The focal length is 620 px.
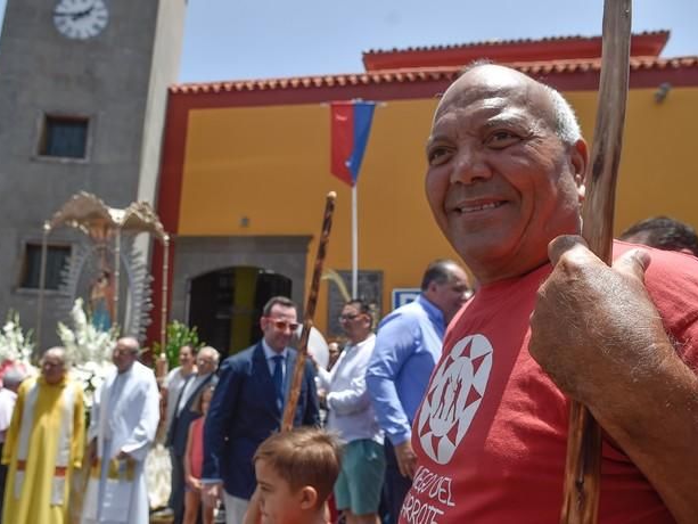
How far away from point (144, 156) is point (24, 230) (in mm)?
2702

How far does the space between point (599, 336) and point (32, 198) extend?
43.2 feet

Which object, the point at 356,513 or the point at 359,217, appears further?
the point at 359,217

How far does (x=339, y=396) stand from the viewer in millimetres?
4633

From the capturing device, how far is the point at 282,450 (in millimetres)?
2670

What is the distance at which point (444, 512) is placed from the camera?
116 cm

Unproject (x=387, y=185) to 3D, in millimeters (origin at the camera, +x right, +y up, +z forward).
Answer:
(755, 1498, 12093)

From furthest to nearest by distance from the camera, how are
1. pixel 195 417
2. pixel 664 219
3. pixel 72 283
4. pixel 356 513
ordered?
pixel 72 283 → pixel 195 417 → pixel 356 513 → pixel 664 219

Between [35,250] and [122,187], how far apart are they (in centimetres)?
214

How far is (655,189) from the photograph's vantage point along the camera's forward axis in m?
11.1

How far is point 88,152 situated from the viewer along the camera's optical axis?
40.6 ft

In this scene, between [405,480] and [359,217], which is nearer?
[405,480]

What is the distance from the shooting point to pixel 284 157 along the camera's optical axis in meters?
12.5

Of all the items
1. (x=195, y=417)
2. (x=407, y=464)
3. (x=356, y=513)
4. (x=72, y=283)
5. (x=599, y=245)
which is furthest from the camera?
(x=72, y=283)

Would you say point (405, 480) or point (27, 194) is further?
point (27, 194)

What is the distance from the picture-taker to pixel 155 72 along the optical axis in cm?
1278

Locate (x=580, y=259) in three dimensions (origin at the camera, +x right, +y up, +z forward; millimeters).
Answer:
(329, 4, 884)

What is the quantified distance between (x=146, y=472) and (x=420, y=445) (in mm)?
5846

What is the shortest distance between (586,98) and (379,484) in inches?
367

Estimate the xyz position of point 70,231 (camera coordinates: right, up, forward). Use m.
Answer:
(-5.50, 0.60, 12.25)

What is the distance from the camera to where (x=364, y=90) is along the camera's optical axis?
12187mm

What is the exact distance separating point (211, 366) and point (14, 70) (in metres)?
9.55

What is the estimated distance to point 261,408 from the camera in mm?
4215
